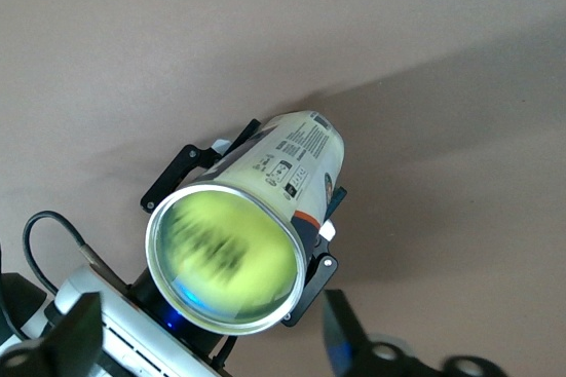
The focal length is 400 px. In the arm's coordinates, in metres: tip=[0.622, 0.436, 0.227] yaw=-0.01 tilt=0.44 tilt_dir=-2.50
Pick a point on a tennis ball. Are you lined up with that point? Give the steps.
Tennis ball: pixel (229, 261)
Going straight down, the gripper lands at: (229, 272)
Gap right in the image ≈ -0.001 m
Gap up in the image ≈ 0.004 m
Image right, in the arm's axes = (cos(yaw), sin(yaw)) = (cos(-0.01), sin(-0.01)) = (1.000, -0.010)
Image up, in the arm's axes = (-sin(yaw), cos(yaw)) = (0.010, 1.000)
Move = gap right × image right + gap up × image up = -0.001 × (1.000, -0.010) + 0.004 × (0.010, 1.000) = (-0.001, 0.004) m
Goal = tip + move = (0.622, 0.436) + (-0.001, 0.004) = (0.621, 0.440) m
Distance to move = √((-0.001)² + 0.004²) = 0.004 m
Lined up (within 0.02 m)? 0.004 < 0.02, so yes
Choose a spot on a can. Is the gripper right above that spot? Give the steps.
Can: pixel (231, 239)
Going straight down, the gripper lands at: (229, 272)
Gap right in the image ≈ -0.001 m
Gap up in the image ≈ 0.014 m
Image right, in the arm's axes = (cos(yaw), sin(yaw)) = (cos(-0.01), sin(-0.01)) = (1.000, -0.010)
Image up, in the arm's axes = (-sin(yaw), cos(yaw)) = (0.010, 1.000)
Move = gap right × image right + gap up × image up = -0.001 × (1.000, -0.010) + 0.014 × (0.010, 1.000) = (-0.001, 0.014) m
Goal = tip + move = (0.622, 0.436) + (-0.001, 0.014) = (0.621, 0.450) m
Distance to move = √((-0.001)² + 0.014²) = 0.014 m
Lined up (within 0.02 m)? 0.014 < 0.02, so yes
